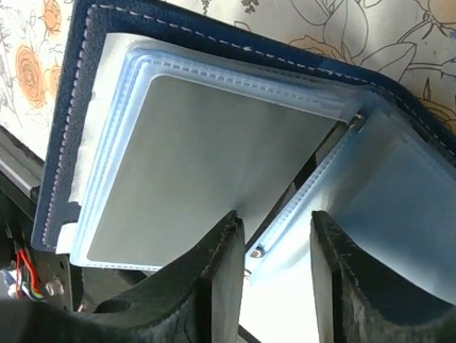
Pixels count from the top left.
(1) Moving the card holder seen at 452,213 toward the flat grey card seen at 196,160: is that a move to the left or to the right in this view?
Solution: left
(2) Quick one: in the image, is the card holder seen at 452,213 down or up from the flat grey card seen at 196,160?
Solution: down
